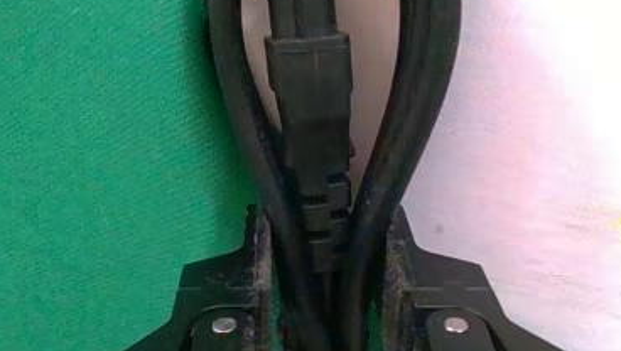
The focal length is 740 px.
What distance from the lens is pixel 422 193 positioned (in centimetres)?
17.3

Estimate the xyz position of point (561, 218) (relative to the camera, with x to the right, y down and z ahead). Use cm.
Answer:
(5.5, 1.0, 16.4)

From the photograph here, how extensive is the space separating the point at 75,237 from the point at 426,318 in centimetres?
12.8

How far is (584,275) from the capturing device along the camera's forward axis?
0.167m

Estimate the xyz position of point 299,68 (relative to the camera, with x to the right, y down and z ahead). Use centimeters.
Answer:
(-0.2, -2.0, 14.4)

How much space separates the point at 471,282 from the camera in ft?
0.448

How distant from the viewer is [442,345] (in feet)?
0.378

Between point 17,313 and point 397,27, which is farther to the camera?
point 17,313

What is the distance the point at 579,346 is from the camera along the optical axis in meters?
0.173

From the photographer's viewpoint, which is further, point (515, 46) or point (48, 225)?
point (48, 225)

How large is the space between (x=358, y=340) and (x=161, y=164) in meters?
0.074

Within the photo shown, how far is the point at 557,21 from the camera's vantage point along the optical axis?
0.151m

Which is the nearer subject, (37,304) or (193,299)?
(193,299)

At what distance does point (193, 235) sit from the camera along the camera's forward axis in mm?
200

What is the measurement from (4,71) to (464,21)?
127 millimetres

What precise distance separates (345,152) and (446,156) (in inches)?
1.17

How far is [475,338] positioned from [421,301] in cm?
1.4

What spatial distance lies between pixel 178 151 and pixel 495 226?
0.270 ft

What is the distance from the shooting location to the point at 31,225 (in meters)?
0.220

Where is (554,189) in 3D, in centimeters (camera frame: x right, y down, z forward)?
(5.3, 0.3, 16.3)

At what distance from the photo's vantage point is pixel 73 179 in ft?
0.684
